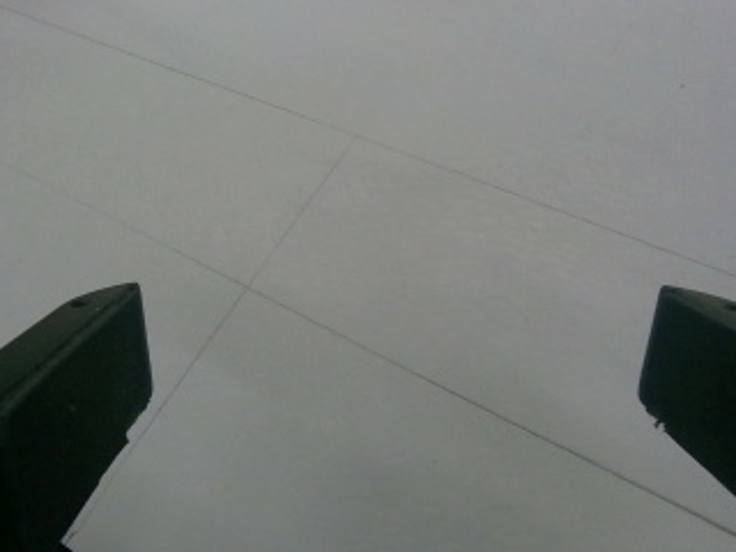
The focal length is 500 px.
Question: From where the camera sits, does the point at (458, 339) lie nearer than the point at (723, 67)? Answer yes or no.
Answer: yes

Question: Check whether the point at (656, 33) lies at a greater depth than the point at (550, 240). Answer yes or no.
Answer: yes

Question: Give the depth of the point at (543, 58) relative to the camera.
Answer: approximately 0.261 metres

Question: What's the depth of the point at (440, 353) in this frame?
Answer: approximately 0.189 metres

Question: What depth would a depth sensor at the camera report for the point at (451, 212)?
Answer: approximately 0.219 metres

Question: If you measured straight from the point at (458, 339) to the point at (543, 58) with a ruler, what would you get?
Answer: approximately 0.163 metres

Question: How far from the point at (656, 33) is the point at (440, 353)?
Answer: approximately 0.212 metres

